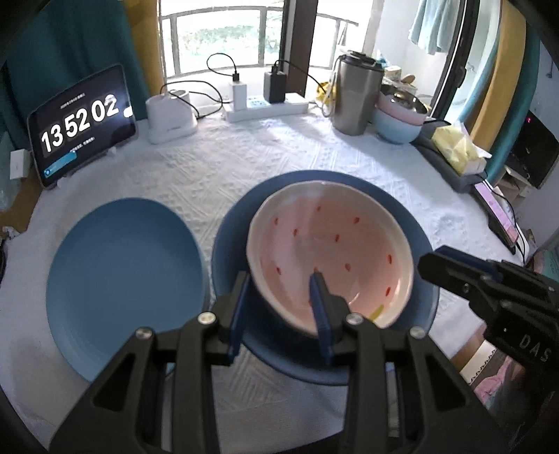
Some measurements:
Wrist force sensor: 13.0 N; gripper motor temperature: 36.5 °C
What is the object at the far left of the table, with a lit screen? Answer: A digital clock display
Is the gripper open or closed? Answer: It is open
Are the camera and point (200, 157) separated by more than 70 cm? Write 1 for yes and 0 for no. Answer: 0
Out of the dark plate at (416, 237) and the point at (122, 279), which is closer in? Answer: The dark plate
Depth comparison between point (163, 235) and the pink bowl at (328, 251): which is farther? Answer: Point (163, 235)
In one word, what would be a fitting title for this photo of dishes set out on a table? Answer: Tableware
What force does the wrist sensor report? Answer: The wrist force sensor reports 13.0 N.
